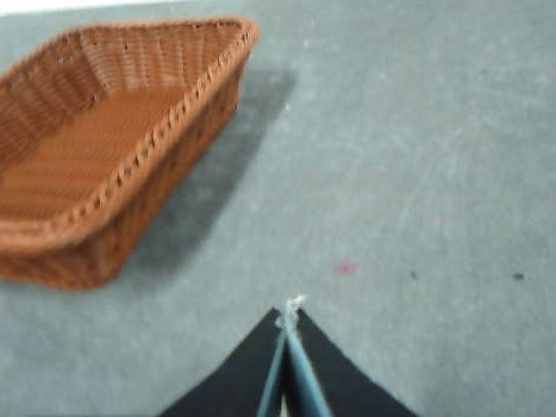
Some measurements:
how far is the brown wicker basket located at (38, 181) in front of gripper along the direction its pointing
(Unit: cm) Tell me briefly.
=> About 27.3 cm, forward only.
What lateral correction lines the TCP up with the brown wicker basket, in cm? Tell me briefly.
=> For the brown wicker basket: 19.1 cm left.
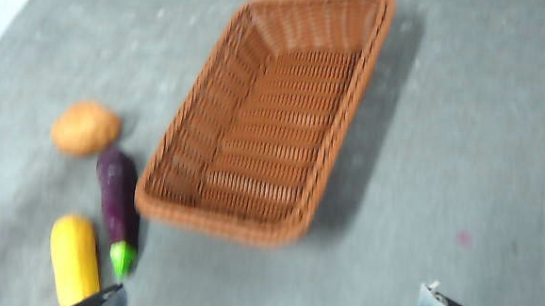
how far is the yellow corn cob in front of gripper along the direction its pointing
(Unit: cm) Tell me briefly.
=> About 30.7 cm, forward only.
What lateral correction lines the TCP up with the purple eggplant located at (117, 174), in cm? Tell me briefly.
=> For the purple eggplant: 18.7 cm left.
